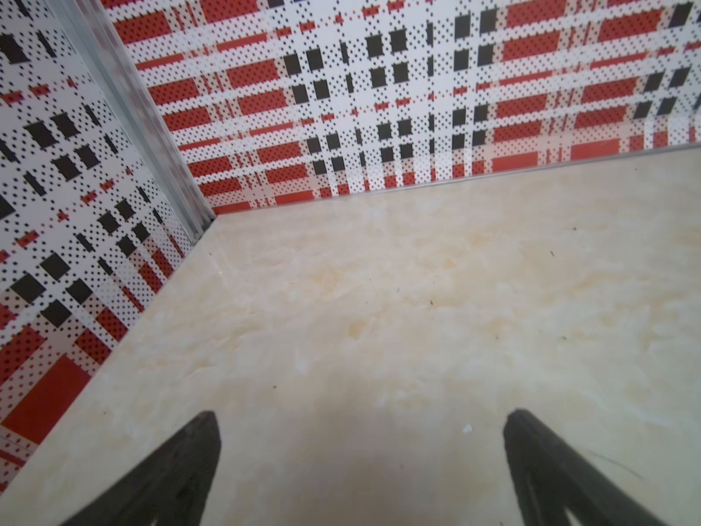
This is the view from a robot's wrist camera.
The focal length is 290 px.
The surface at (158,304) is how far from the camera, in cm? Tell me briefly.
The camera sees the surface at (158,304) at a depth of 35.0 cm.
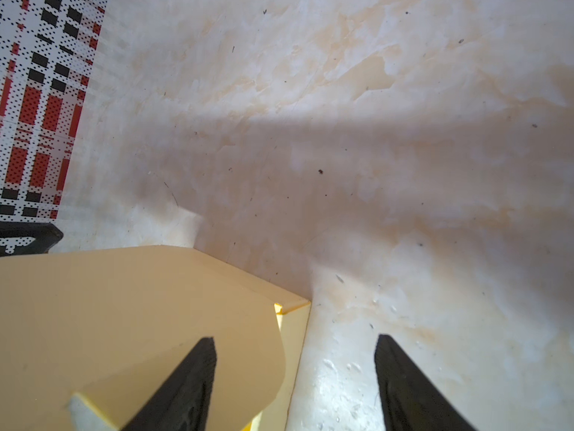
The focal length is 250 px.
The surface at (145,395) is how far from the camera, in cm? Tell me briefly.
The camera sees the surface at (145,395) at a depth of 8.4 cm.
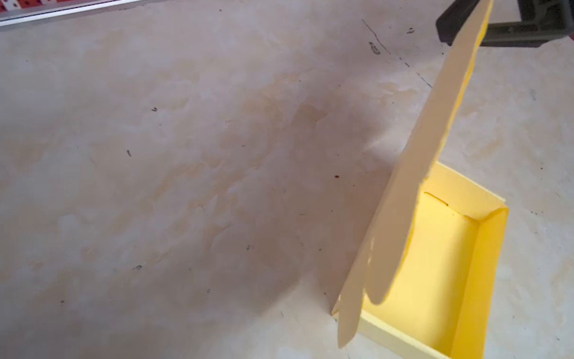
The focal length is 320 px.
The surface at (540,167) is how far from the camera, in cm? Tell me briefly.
The camera sees the surface at (540,167) at a depth of 33.7 cm.
